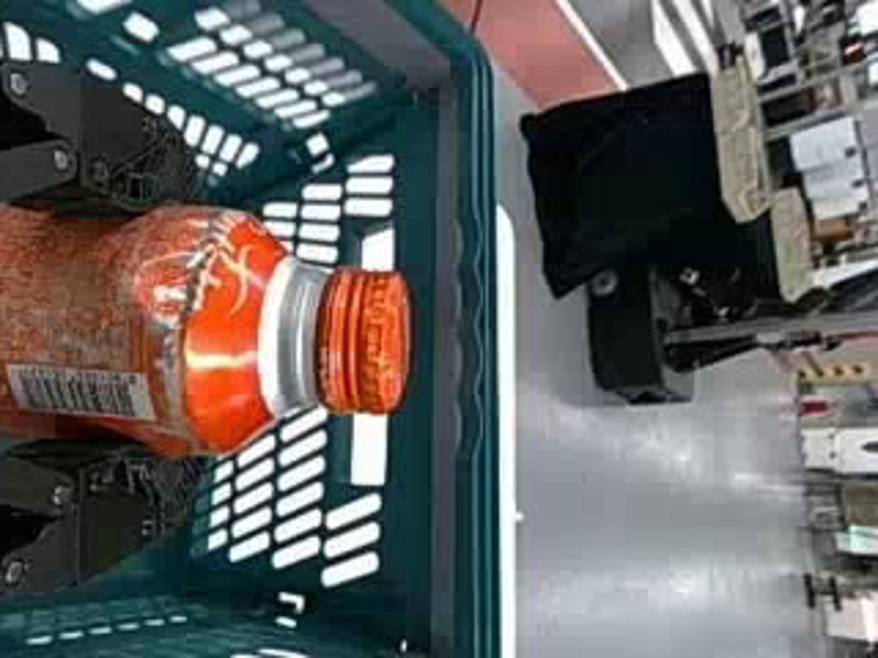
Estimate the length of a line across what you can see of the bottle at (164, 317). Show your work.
Real size ≈ 6.2 cm
Opposite edges: (164, 209), (164, 453)
Size in pixels = 453 - 209 = 244 px
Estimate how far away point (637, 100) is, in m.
2.205
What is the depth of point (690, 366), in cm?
259.3
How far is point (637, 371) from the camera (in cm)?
241.2
